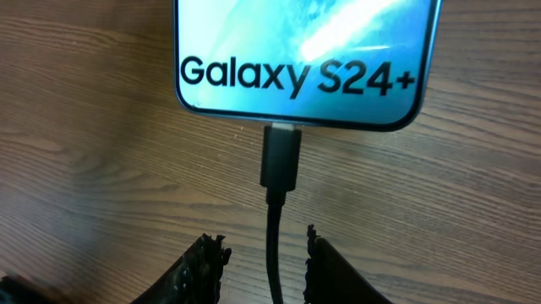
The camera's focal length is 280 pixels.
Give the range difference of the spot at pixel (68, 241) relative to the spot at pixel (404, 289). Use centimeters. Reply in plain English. By about 12 centimetres.
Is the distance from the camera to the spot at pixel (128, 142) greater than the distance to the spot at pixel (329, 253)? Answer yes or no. Yes.
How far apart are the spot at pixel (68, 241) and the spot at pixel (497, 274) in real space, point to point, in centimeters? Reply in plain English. Just about 47 centimetres.
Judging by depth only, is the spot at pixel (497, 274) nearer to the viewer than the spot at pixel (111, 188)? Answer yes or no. Yes.
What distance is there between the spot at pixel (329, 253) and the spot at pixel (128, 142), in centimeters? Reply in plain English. Best guess: 32 centimetres.
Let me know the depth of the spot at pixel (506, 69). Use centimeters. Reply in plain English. Its depth is about 22 centimetres.
